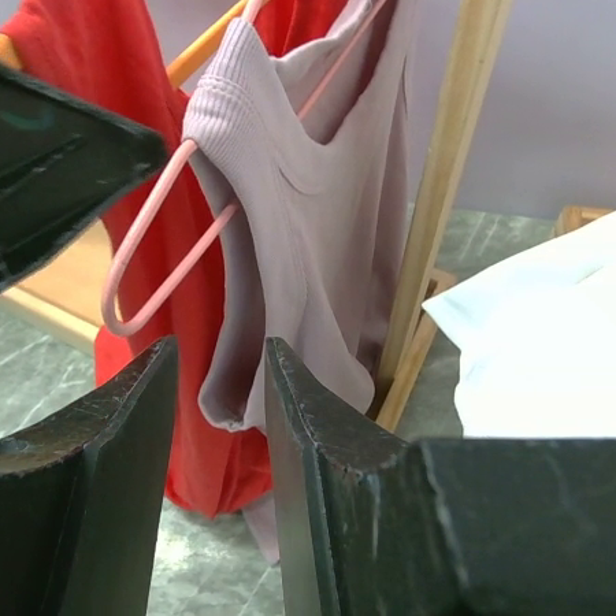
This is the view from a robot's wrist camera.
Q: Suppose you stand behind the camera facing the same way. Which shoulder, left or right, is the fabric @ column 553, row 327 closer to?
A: right
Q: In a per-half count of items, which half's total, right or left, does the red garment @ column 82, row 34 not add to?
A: right
